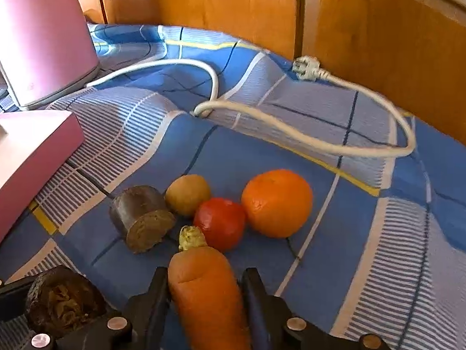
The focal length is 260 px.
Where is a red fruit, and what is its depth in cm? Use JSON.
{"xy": [219, 217], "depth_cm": 13.6}
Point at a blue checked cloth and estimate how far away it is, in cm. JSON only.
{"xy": [420, 250], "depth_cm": 12.1}
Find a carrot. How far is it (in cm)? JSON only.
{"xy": [203, 284], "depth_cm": 10.0}
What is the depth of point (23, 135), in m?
0.23
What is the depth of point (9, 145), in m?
0.23
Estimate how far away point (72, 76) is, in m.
0.28
